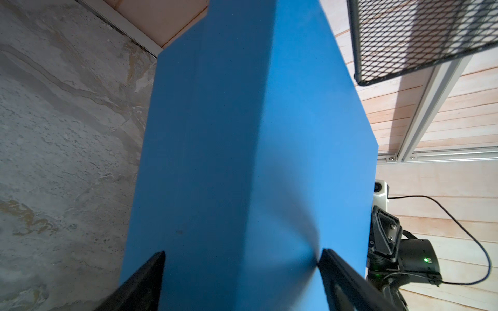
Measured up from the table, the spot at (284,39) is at 238 millimeters.
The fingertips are 201 millimeters off the table.
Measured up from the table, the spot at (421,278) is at 321 millimeters.
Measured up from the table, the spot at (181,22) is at 59 millimeters.
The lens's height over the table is 261 millimeters.
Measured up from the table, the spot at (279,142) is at 231 millimeters.
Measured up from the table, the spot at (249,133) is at 226 millimeters.
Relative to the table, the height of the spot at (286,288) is 226 millimeters.
